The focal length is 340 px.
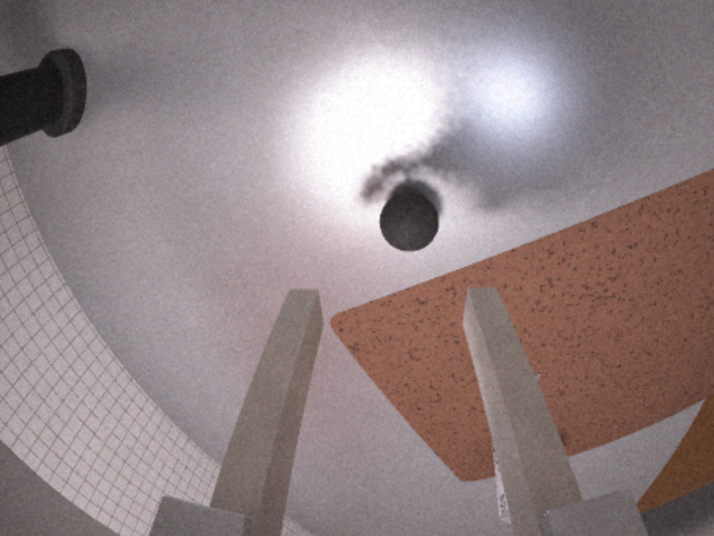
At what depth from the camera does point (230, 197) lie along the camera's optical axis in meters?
0.262

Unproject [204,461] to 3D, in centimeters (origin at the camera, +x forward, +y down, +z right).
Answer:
(54.3, 36.2, -30.3)

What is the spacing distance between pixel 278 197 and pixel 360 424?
0.287m

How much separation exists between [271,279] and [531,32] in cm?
27.7

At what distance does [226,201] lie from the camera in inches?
10.41

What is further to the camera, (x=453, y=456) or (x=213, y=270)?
(x=453, y=456)

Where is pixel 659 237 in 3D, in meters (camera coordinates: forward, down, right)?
(0.204, -0.026, 0.248)

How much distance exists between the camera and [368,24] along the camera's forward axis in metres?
0.180

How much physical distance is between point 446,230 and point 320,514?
71.4cm

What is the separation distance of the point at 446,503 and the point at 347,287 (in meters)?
0.492

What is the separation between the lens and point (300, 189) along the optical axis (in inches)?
9.78

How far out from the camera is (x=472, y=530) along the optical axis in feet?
1.946

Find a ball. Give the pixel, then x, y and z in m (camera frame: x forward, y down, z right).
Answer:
(409, 221), at (0.205, -0.028, 0.031)

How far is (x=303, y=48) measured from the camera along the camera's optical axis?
0.194 metres

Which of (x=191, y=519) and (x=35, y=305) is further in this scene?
(x=35, y=305)

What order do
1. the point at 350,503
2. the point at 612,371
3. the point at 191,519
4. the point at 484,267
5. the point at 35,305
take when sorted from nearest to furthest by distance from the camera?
the point at 191,519, the point at 484,267, the point at 612,371, the point at 35,305, the point at 350,503

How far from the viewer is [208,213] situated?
0.274 m

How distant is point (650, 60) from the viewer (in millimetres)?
142
